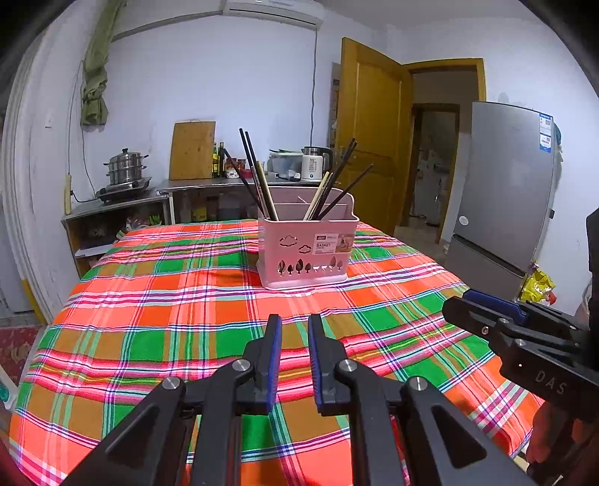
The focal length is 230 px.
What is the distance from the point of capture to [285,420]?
167 mm

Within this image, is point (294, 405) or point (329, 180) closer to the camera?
point (294, 405)

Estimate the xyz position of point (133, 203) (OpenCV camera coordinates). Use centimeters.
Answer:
(-89.8, -31.7, 99.9)

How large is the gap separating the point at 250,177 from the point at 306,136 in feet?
2.085

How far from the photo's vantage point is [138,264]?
36.7 cm

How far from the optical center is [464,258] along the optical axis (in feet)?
3.237

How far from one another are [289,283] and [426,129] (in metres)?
3.939

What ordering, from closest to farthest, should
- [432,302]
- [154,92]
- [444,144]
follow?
[432,302] → [154,92] → [444,144]

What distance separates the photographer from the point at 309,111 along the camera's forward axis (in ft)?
5.403

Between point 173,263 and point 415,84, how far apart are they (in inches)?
153.56

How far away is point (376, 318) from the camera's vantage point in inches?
11.82

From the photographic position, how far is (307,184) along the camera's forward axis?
1.418m

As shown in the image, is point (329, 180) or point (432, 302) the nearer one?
point (329, 180)

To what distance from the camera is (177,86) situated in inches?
45.21

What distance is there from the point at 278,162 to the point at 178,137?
0.783m

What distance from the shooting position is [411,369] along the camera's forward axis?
0.218 metres

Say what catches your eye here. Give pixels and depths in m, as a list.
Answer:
- plaid tablecloth (150, 299): 0.288 m
- pink utensil basket (307, 249): 0.340 m

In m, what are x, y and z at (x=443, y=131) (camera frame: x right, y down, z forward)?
(2.313, -2.067, 2.652)
